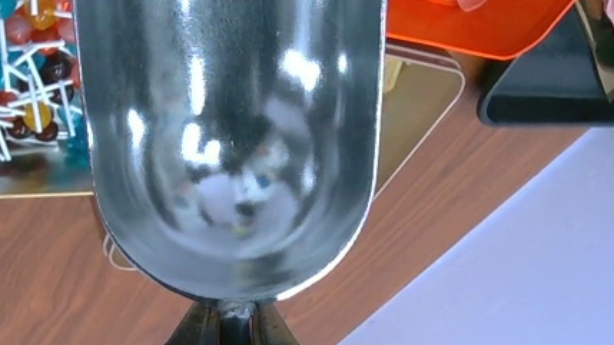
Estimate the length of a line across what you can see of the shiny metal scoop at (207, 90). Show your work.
Actual span ≈ 6.1 cm
Edge pixels: (83, 90), (379, 90)
Span in the image = 379 − 83 = 296 px
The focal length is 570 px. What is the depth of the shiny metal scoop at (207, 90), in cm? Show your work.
Depth = focal length × actual span / span in the image = 570 × 6.1 / 296 = 11.7 cm
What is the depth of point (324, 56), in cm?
11.6
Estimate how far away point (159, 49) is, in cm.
11.5
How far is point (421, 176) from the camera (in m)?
0.523
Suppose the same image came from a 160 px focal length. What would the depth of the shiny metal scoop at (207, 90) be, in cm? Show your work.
Depth = focal length × actual span / span in the image = 160 × 6.1 / 296 = 3.3 cm
